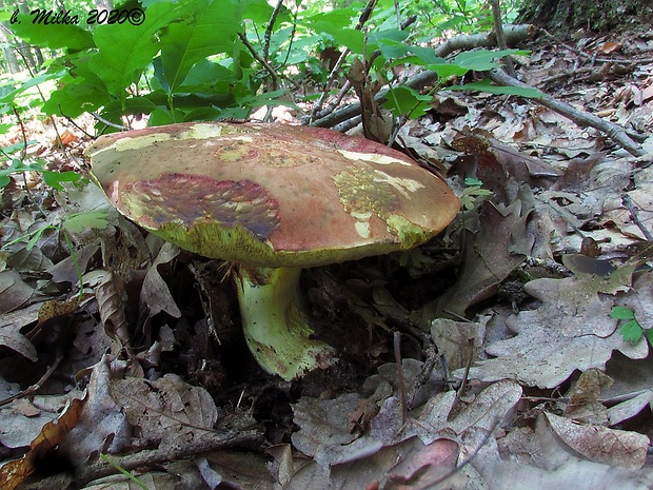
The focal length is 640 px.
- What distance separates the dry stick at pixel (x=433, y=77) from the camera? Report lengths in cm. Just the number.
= 49.2
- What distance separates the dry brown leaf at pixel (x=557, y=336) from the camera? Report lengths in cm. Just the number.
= 29.3
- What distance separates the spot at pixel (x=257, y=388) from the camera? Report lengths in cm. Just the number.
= 31.1
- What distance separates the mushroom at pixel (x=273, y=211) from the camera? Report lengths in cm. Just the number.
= 25.5
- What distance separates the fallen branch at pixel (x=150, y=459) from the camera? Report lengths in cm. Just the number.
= 24.9
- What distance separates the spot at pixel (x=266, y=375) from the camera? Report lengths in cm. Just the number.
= 32.1
